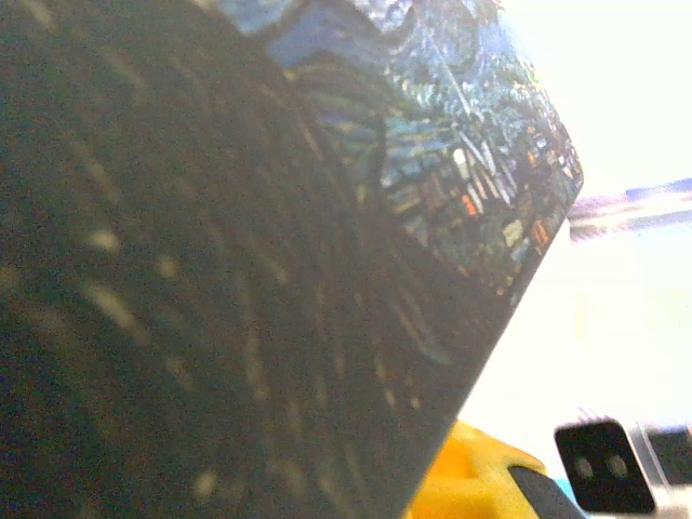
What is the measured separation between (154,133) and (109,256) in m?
0.013

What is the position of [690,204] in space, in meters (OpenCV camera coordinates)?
(0.502, -0.080, 0.602)

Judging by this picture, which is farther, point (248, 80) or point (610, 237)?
point (610, 237)

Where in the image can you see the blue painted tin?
(433,162)

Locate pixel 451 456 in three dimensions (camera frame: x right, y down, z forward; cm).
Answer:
(1.7, 3.0, 6.5)

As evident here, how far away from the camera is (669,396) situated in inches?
21.38

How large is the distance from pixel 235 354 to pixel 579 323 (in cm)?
71.4

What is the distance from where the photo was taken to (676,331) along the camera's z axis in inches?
22.37

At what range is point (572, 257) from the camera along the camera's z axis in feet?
2.205

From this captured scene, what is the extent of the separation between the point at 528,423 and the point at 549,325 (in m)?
0.148

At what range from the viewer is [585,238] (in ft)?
2.253

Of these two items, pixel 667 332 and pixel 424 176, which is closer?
pixel 424 176

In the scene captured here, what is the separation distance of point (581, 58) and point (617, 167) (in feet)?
0.692

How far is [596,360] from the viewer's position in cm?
60.9

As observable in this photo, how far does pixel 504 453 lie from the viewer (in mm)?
66

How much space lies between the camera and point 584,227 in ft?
2.238

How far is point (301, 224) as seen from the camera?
5.0cm
